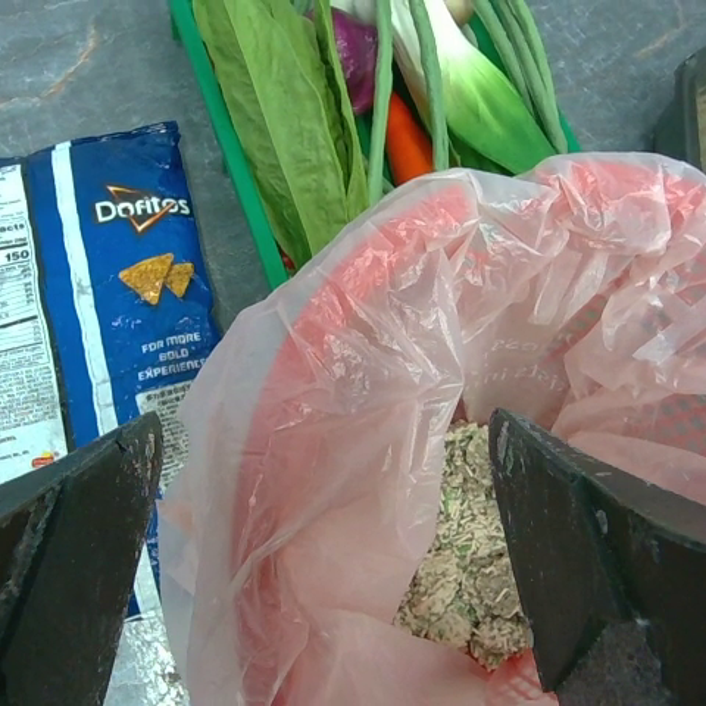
| side shift to align with the pink bag near (x=441, y=339) | right by 3.7 cm |
| approach-axis distance from the fingertips to the pink bag near (x=441, y=339) | 3.9 cm |
